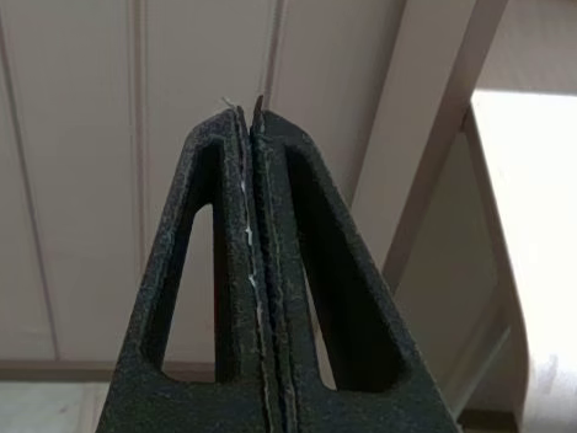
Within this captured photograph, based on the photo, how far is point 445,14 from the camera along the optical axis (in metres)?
0.539

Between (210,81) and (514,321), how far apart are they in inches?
15.85

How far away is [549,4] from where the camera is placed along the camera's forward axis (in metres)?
0.592

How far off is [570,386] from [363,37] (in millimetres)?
391

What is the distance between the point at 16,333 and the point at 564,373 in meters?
0.815

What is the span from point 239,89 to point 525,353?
410 mm

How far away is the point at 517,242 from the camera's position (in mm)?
454

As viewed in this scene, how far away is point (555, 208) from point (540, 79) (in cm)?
11.1

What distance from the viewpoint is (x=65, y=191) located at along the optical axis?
845 mm

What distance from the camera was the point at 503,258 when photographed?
45.3 centimetres

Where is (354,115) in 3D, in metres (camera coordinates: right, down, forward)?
(0.063, -0.100, 0.794)

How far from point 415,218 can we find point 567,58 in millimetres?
153

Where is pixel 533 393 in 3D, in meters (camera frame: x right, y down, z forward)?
(0.120, 0.086, 0.426)

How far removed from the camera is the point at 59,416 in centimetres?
111.2

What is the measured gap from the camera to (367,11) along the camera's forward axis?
0.699m

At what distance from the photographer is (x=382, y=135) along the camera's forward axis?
0.719 metres

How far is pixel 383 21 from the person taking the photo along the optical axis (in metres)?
0.710

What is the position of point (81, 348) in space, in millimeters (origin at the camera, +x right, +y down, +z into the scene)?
(-285, 182, 1101)
